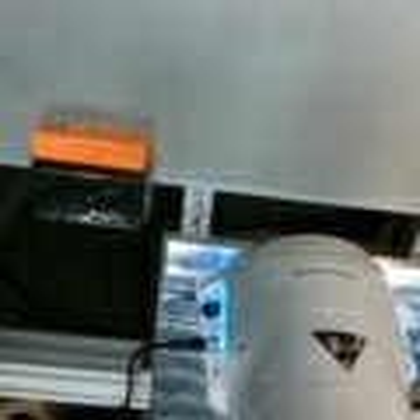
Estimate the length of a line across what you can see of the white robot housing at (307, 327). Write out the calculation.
True size: about 11.9 cm
Opposite edges: (232, 327), (397, 327)
Apparent size = 397 - 232 = 165 px
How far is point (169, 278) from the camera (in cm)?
45.7
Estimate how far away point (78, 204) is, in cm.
28.2
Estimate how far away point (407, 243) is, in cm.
46.2
